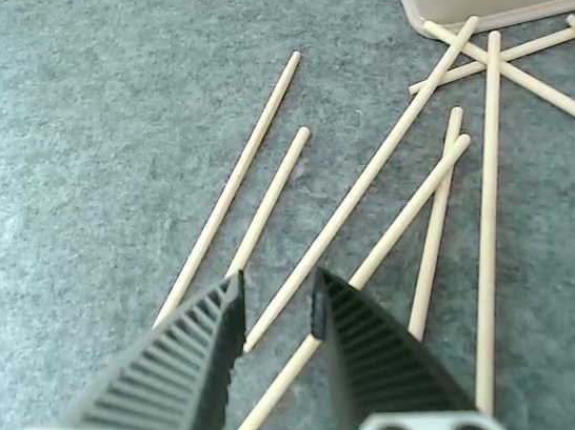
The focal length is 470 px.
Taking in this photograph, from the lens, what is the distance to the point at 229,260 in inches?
8.49

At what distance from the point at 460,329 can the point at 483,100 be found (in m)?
0.11

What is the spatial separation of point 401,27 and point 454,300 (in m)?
0.15

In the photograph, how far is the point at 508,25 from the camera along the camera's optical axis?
0.813ft

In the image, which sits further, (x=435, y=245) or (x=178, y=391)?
(x=435, y=245)

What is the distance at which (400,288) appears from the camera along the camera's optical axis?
198mm

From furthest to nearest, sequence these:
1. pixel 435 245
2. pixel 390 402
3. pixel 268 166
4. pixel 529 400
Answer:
1. pixel 268 166
2. pixel 435 245
3. pixel 529 400
4. pixel 390 402

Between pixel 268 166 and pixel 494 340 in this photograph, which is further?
pixel 268 166

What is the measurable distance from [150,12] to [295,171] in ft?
0.51

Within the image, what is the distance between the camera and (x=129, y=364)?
0.09 meters

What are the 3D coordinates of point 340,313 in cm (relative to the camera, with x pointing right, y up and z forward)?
(1.3, -2.4, 11.4)

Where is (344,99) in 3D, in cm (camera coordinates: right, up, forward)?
(3.0, 6.0, 24.5)

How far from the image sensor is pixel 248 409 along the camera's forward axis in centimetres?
18.7

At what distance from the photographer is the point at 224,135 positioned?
24.7cm

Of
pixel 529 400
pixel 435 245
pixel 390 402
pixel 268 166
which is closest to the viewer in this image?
pixel 390 402

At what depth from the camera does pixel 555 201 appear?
0.668 feet

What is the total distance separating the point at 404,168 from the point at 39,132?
0.663 feet

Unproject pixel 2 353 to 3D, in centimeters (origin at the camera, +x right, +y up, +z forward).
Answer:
(-12.8, -6.2, 21.4)

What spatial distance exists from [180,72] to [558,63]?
198 millimetres

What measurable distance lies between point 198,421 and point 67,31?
29.8 cm

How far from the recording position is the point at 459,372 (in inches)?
7.11

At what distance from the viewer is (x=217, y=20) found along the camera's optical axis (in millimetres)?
286

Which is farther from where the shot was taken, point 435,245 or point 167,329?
point 435,245
